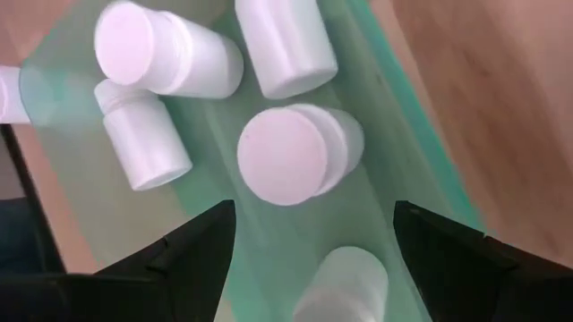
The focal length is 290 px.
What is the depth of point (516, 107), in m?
0.132
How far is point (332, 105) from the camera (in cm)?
16.4
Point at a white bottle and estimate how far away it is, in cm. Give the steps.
Pixel: (289, 47)
Opposite edges: (249, 53), (324, 28)
Size in the image = √((324 - 249)² + (53 - 28)²) = 79 px
Physical size ≈ 3.8 cm
Depth = focal length · physical size / size in the image = 290 · 3.8 / 79 = 13.9 cm
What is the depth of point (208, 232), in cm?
7.9
